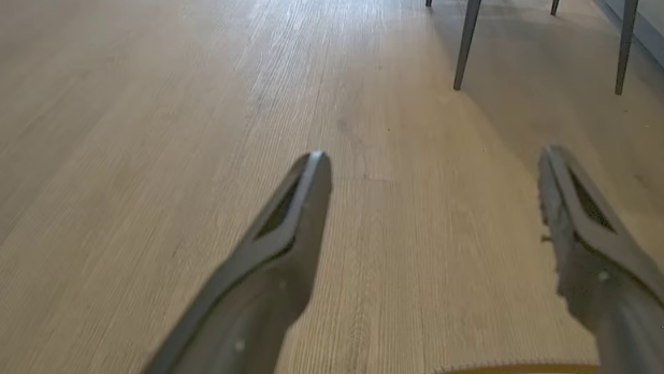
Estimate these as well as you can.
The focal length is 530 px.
### From this vantage point, how far off is the spot at pixel (x=25, y=157) (cm)?
95 centimetres.

### From this vantage point, how far off is the spot at pixel (x=293, y=40) (cm)?
127 centimetres.

### From this vantage point, how far off is the spot at pixel (x=112, y=168) (cm)?
92 centimetres.

